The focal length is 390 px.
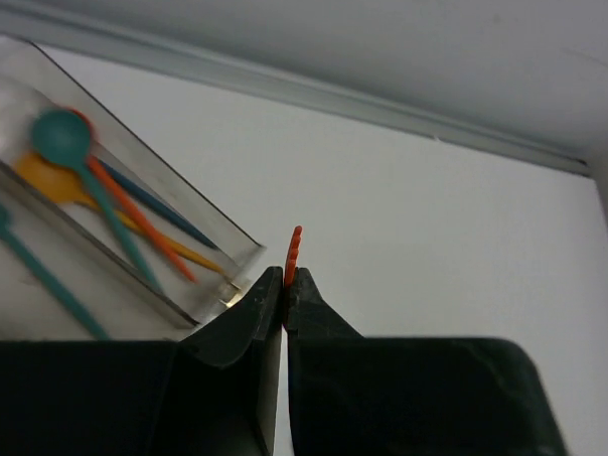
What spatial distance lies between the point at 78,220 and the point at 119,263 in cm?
4.7

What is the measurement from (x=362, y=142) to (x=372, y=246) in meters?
0.131

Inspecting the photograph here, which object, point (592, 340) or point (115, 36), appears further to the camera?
point (592, 340)

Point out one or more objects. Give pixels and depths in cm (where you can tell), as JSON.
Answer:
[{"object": "metal rail", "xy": [380, 107], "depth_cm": 53.3}, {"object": "thin orange-red utensil", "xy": [294, 250]}, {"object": "clear tray", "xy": [150, 152]}]

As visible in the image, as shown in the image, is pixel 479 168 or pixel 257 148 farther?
pixel 479 168

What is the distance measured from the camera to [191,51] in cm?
42.1

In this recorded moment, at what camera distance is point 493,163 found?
60.3 cm

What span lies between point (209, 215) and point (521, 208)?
0.490m

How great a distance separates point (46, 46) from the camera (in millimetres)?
340

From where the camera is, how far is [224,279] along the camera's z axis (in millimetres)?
354

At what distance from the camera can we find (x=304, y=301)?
0.105 meters

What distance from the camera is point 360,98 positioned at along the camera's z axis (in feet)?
1.714

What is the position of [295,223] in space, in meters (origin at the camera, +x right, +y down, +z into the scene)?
(-0.009, -0.004, 0.407)

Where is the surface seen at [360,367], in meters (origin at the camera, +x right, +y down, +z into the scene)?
(0.005, 0.012, 0.033)

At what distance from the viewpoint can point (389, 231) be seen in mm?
464

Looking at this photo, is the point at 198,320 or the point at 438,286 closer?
the point at 198,320

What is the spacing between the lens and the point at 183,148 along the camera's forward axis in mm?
372

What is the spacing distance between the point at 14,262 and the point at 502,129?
0.687 m
